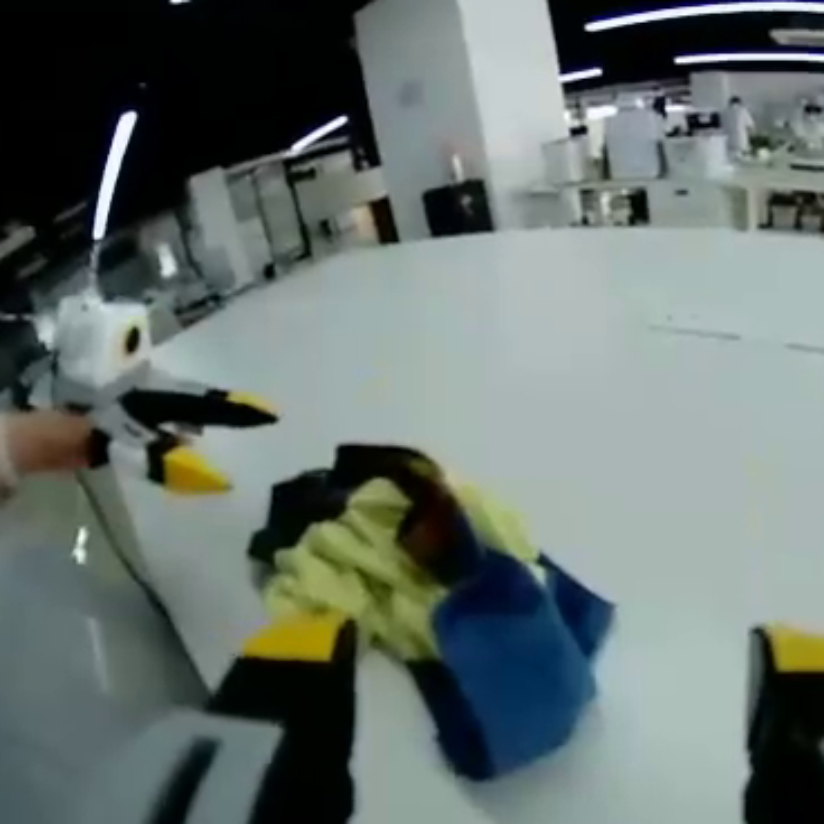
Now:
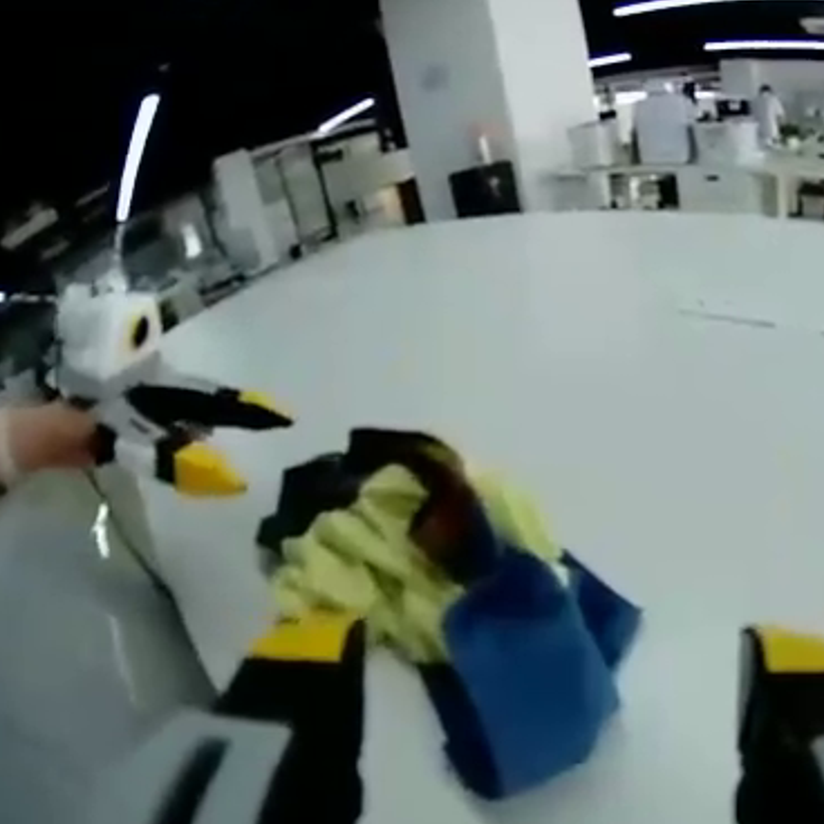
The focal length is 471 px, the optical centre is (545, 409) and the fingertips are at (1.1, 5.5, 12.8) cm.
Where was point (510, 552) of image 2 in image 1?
[492, 554]
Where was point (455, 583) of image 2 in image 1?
[440, 585]
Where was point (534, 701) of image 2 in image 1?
[518, 690]
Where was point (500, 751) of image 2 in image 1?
[490, 734]
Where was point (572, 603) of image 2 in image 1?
[549, 600]
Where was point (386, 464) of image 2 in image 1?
[372, 478]
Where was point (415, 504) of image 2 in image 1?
[400, 514]
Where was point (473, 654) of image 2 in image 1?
[460, 649]
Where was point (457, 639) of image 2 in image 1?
[445, 635]
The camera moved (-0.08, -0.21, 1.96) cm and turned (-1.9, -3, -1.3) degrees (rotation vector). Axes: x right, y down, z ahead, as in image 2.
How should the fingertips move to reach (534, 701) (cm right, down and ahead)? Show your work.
Match in image 1: (518, 690)
Lens distortion: too large to triangulate
Depth by eye ~ 15.6 cm
Right of the camera ~ -0.4 cm
Down from the camera ~ 11.2 cm
Offset = (right, down, depth) - fingertips = (-0.4, 11.2, 15.6) - (1.1, 5.5, 12.8) = (-1.5, 5.7, 2.8) cm
Would the fingertips close on that exact spot? no
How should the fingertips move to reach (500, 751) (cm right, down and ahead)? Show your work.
Match in image 1: (490, 734)
Lens distortion: too large to triangulate
Depth by eye ~ 13.9 cm
Right of the camera ~ -1.6 cm
Down from the camera ~ 12.5 cm
Offset = (right, down, depth) - fingertips = (-1.6, 12.5, 13.9) - (1.1, 5.5, 12.8) = (-2.7, 7.0, 1.1) cm
Would the fingertips close on that exact spot? no
